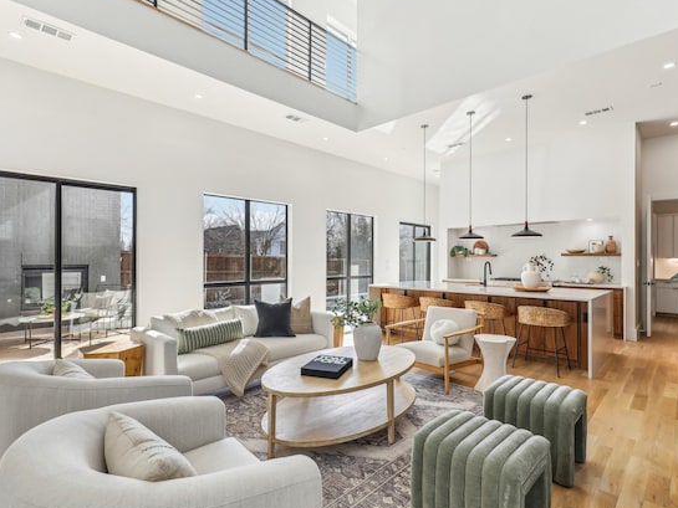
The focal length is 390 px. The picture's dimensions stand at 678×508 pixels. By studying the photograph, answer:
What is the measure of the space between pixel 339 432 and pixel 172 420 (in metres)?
1.35

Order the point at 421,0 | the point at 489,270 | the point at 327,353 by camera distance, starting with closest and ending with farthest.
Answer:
1. the point at 327,353
2. the point at 421,0
3. the point at 489,270

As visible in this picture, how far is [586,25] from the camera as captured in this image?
3.95 metres

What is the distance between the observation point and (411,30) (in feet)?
18.0

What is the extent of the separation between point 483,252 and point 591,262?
1.94 metres

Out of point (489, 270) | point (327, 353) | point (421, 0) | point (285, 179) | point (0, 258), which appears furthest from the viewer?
point (489, 270)

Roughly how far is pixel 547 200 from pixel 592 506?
19.3 feet

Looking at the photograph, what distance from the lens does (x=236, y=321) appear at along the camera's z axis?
14.0ft

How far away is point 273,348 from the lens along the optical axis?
405 centimetres

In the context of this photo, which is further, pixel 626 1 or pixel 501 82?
pixel 501 82

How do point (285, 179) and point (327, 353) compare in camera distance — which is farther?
point (285, 179)

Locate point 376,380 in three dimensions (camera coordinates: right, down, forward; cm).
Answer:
(26, 90, 275)

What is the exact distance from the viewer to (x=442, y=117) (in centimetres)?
555

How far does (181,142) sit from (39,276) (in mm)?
2380

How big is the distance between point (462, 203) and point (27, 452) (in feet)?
26.3

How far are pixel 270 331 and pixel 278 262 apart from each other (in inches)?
97.1

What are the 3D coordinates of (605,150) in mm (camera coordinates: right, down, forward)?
(4318, -1677, 6313)

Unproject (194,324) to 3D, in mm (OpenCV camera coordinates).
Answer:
(-1481, 726, 3955)

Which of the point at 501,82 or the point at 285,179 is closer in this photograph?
the point at 501,82

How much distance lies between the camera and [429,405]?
3503mm

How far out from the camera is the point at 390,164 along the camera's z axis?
325 inches

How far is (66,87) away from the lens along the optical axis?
14.2 feet

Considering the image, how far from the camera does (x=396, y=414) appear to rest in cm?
298
